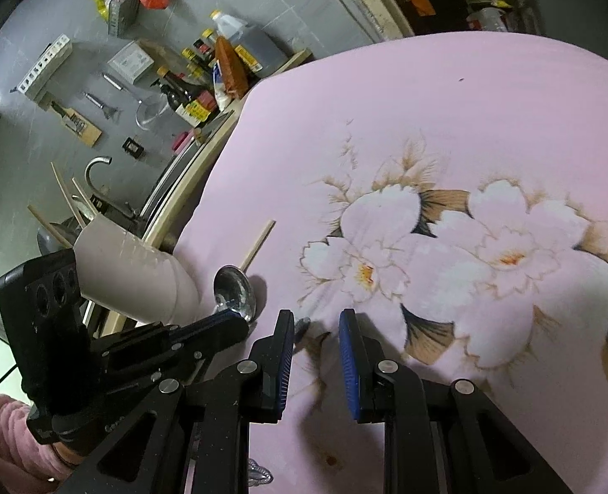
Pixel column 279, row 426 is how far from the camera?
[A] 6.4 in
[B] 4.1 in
B
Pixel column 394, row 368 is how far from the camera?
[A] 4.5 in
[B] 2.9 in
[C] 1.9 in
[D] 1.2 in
B
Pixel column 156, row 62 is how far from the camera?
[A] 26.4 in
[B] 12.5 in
A
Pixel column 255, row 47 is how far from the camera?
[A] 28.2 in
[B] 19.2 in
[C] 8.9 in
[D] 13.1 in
B
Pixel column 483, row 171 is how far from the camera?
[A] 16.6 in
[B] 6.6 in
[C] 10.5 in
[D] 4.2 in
D
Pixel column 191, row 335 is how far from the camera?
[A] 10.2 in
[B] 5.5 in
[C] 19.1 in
B
